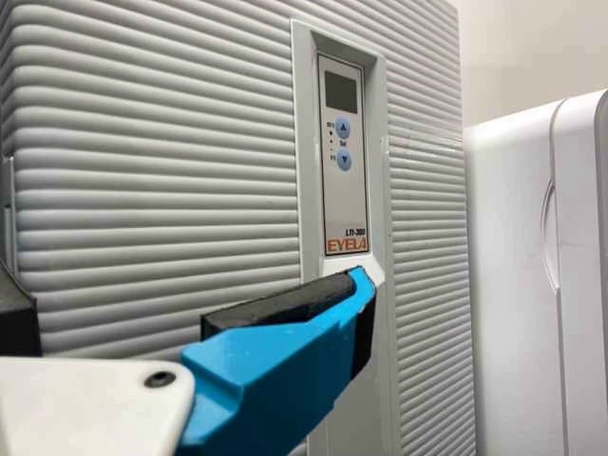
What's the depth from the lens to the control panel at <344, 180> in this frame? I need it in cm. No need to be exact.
~25cm
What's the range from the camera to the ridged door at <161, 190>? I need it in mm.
~173mm
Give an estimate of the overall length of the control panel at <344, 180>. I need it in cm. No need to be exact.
~11cm
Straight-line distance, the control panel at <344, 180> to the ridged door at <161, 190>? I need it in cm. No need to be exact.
~11cm
